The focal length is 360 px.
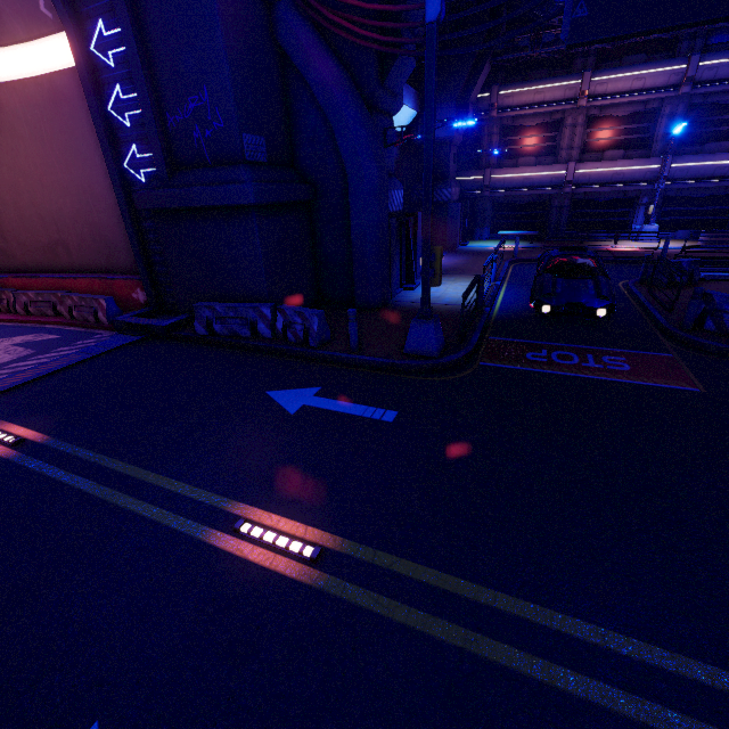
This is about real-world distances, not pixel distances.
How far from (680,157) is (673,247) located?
18.1 feet

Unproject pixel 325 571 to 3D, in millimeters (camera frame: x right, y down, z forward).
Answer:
(-438, 2304, 4062)

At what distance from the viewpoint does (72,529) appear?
4766 mm

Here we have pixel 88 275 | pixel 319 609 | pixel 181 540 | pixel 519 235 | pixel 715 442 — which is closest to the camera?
pixel 319 609

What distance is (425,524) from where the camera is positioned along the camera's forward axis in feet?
15.0

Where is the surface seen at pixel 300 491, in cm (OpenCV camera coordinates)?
(-91, 180, 518)

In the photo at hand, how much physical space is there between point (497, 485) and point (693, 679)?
243 centimetres

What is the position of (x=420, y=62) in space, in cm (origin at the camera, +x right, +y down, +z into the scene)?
(325, -1744, 2102)

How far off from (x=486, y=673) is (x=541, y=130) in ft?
96.6

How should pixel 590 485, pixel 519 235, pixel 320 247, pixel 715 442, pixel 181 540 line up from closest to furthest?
pixel 181 540 < pixel 590 485 < pixel 715 442 < pixel 320 247 < pixel 519 235

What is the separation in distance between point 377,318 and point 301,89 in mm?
7081

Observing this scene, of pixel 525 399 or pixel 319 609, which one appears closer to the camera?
pixel 319 609

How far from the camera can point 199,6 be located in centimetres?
857

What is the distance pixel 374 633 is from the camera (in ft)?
11.4

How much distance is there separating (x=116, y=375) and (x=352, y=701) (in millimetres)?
8890

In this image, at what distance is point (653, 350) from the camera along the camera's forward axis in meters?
8.88

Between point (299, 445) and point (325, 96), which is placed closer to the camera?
point (299, 445)

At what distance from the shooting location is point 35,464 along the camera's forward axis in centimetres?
602

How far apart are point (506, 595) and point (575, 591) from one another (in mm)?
711

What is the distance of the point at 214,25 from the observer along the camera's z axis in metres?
8.62

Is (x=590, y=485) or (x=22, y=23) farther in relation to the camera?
(x=22, y=23)

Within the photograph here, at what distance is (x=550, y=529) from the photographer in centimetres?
442

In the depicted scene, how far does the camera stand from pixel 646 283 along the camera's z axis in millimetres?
13867
